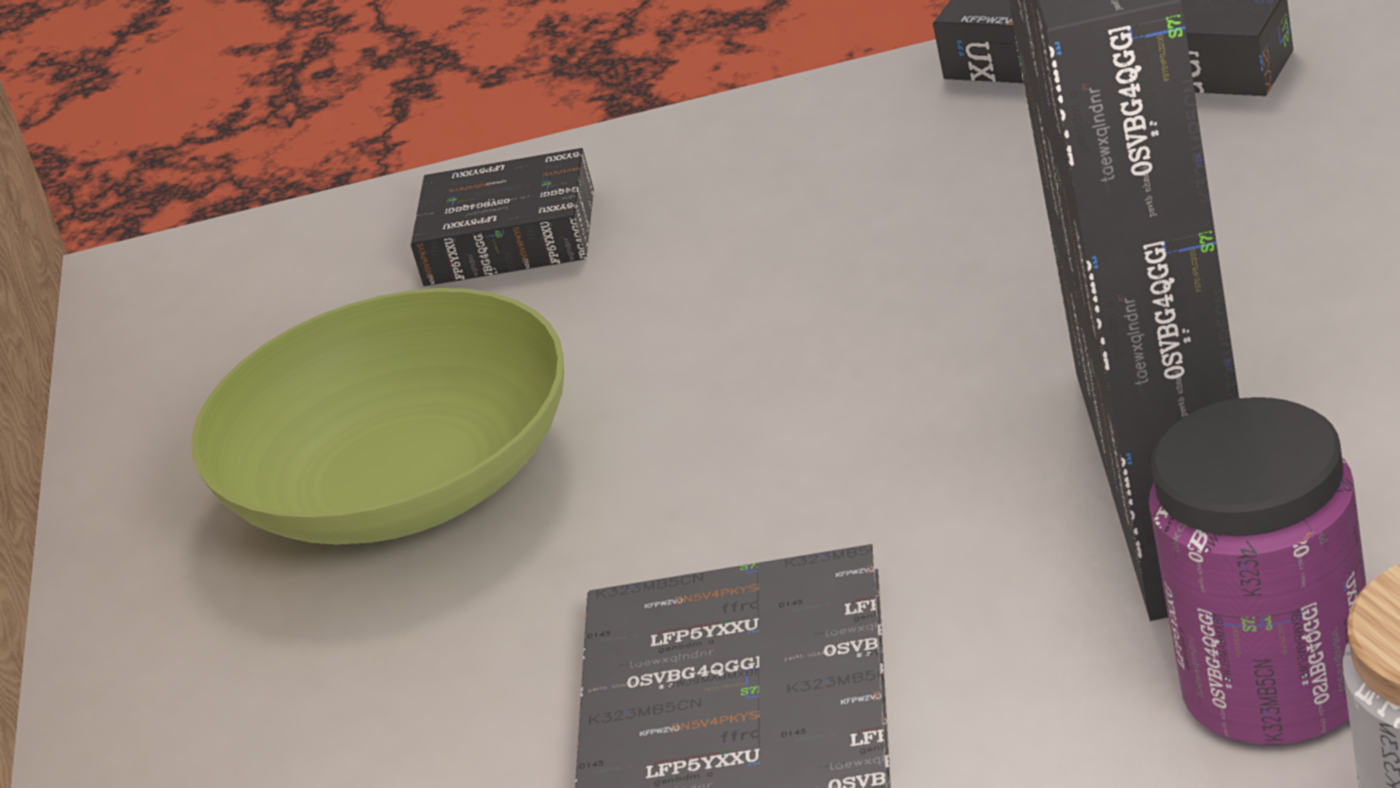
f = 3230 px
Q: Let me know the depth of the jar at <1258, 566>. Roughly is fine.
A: 4 ft
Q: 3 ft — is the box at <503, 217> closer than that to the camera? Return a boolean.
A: False
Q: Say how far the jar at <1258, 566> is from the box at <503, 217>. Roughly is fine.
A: 2 ft
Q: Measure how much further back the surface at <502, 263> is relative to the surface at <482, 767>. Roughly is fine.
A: 1 ft
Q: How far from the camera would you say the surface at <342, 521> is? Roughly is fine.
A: 5 ft
